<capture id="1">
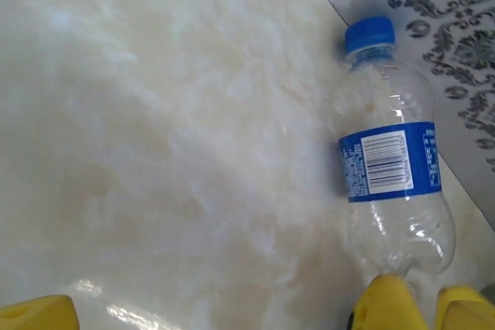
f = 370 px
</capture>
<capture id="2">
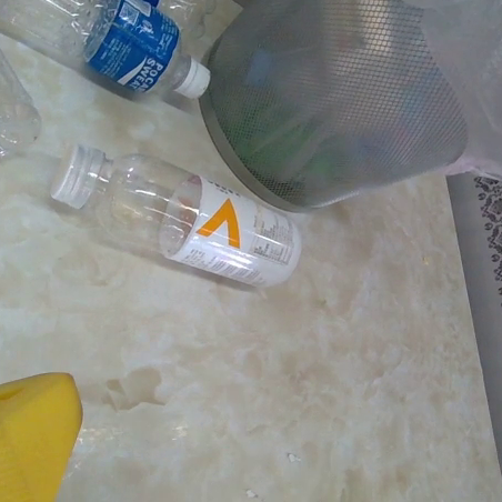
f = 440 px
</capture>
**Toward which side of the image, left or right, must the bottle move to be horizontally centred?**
right

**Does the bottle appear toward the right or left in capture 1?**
right

